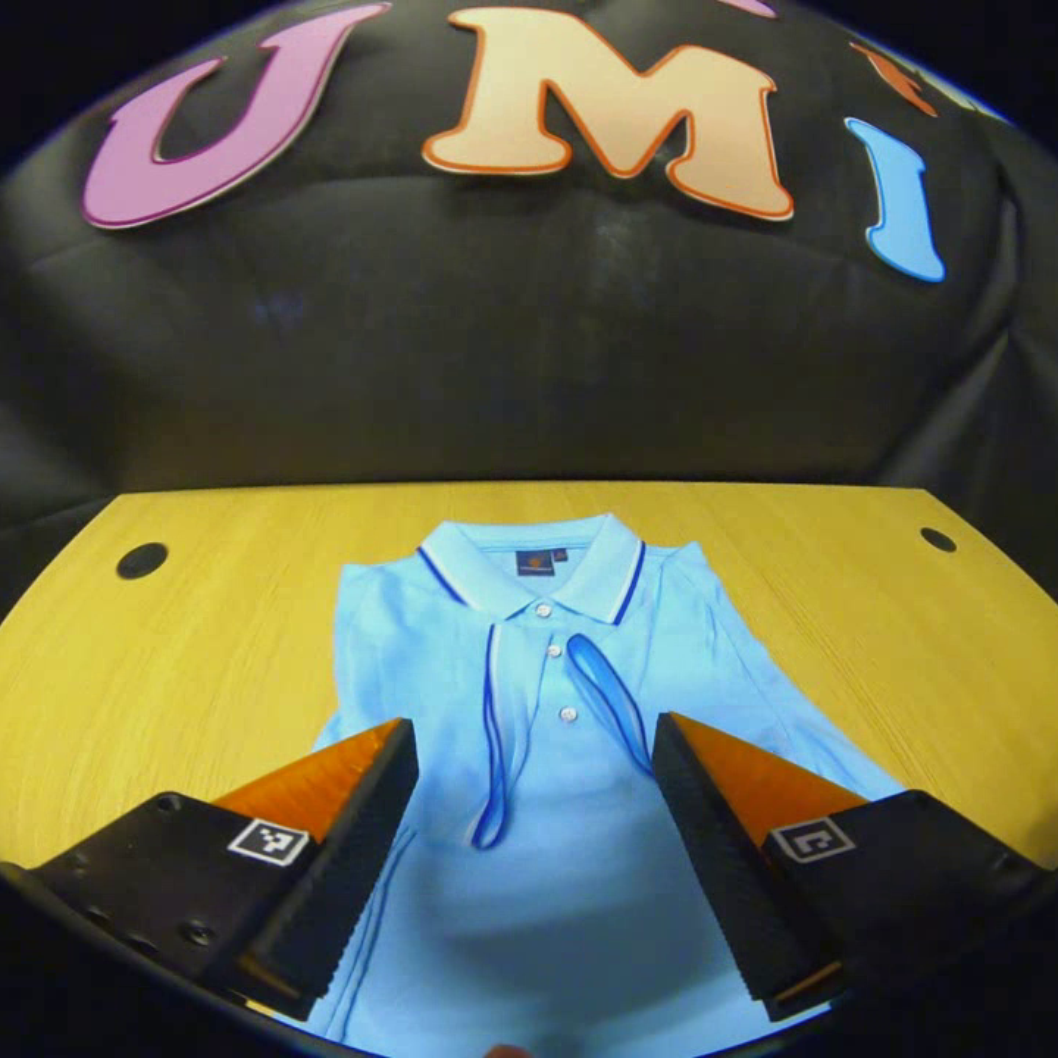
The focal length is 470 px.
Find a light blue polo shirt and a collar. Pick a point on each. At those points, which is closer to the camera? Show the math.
Light blue polo shirt: pixel (515, 857), depth ≈ 14.6 cm
Collar: pixel (606, 575), depth ≈ 30.1 cm
Compare the depths: 14.6 < 30.1
Closer to the camera: light blue polo shirt
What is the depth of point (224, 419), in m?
0.36
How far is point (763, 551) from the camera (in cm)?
36.1
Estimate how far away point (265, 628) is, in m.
0.25
